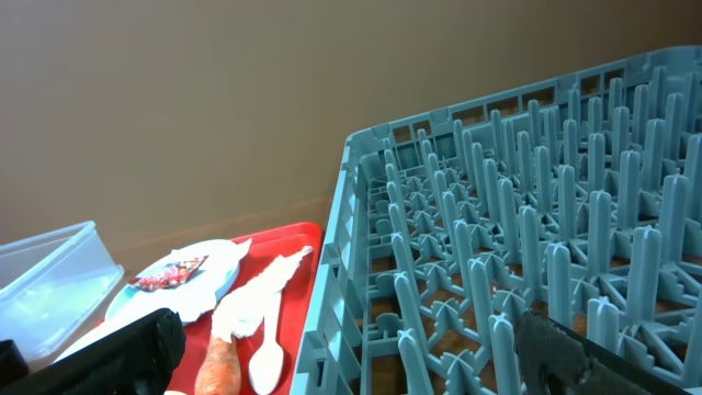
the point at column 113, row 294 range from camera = 56 centimeters
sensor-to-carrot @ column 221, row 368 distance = 30 centimeters
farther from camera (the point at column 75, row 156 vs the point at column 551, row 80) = the point at column 75, row 156
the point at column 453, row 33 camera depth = 51 centimeters
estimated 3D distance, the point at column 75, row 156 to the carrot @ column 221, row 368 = 55 centimeters
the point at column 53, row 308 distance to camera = 47 centimeters
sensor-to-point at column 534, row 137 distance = 50 centimeters
